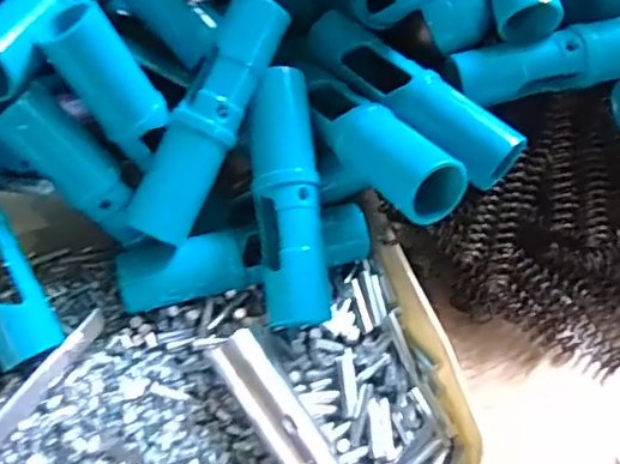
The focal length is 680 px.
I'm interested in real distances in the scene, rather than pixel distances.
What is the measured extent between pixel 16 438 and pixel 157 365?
2.66 inches

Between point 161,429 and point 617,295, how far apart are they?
24.7 centimetres

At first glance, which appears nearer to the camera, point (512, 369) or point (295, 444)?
point (295, 444)

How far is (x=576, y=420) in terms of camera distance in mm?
346

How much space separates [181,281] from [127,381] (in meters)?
0.05

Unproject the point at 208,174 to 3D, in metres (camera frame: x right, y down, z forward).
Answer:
(-0.048, -0.027, 0.311)

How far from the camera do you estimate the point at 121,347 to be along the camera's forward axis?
1.034 ft

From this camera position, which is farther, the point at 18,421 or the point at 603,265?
the point at 603,265

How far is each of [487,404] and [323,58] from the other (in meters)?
0.19

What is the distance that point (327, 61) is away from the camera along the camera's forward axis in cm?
34.7

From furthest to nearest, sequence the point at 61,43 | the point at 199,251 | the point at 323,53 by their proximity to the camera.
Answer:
the point at 323,53, the point at 199,251, the point at 61,43

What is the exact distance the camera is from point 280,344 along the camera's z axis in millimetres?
315

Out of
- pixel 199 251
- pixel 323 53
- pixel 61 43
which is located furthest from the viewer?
pixel 323 53

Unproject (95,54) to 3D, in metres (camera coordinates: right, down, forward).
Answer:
(-0.092, -0.076, 0.280)

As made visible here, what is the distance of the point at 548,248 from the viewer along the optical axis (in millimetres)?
369

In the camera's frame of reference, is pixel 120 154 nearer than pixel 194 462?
No

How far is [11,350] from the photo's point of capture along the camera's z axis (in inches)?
11.49

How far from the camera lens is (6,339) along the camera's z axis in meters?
0.29

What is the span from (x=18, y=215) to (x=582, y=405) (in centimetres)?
31.2

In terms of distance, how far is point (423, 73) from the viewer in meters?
0.33

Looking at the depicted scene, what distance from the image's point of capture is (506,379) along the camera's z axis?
35.7 centimetres

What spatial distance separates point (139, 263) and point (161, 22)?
12.0 cm

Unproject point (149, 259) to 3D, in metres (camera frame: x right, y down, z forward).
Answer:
(-0.076, 0.013, 0.315)
